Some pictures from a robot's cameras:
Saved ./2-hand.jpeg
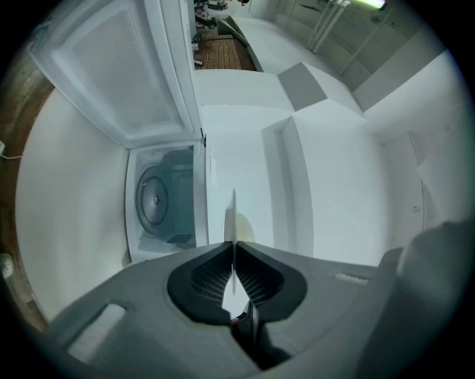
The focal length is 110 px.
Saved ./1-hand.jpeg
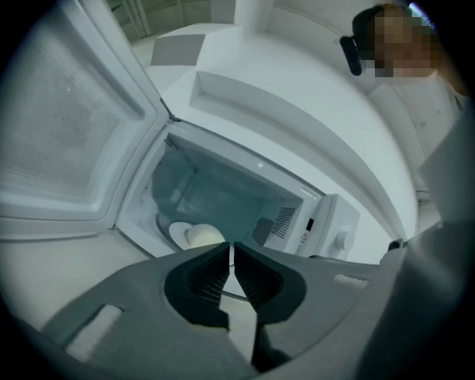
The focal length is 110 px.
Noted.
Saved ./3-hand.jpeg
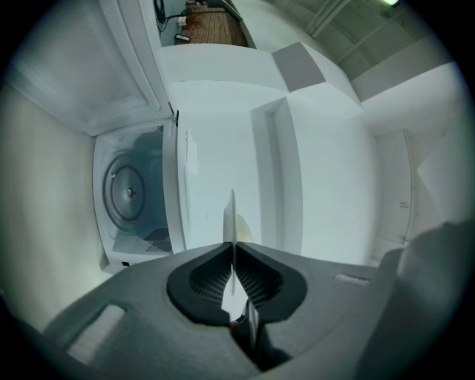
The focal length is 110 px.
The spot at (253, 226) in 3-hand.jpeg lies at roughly 0.603 m from the camera.
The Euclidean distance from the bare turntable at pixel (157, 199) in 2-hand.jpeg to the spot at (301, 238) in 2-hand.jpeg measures 0.744 m.
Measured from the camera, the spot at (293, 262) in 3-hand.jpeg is 0.062 m away.
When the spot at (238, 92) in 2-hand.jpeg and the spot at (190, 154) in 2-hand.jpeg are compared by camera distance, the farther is the spot at (238, 92) in 2-hand.jpeg.
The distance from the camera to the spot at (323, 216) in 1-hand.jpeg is 0.168 m.
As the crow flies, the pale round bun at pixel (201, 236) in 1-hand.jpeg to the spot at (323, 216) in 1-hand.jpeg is 0.225 m.
